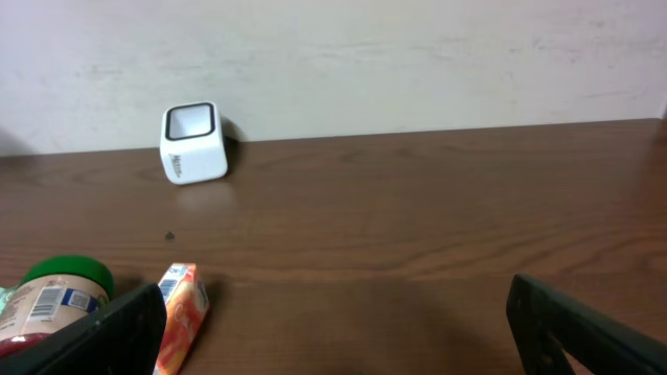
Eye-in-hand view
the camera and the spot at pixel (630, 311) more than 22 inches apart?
no

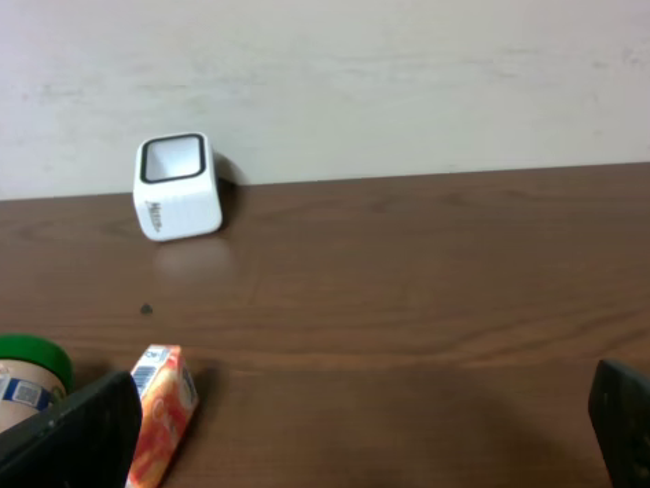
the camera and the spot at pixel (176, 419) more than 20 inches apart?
no

